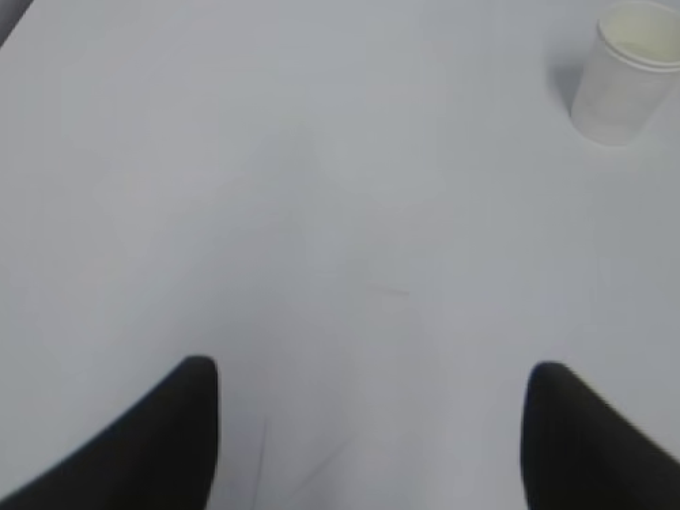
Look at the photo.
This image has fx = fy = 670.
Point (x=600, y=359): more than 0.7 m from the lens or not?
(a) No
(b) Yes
a
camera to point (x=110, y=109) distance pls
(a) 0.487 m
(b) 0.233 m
a
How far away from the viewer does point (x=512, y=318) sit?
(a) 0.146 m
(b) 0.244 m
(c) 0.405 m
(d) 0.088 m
c
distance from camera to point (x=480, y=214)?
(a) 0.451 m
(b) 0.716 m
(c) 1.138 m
a
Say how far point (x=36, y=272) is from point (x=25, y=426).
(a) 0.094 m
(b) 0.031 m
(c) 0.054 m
a
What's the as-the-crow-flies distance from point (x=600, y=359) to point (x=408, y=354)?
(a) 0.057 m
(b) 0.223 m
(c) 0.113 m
c
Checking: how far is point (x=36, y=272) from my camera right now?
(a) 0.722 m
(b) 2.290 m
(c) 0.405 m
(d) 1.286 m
c
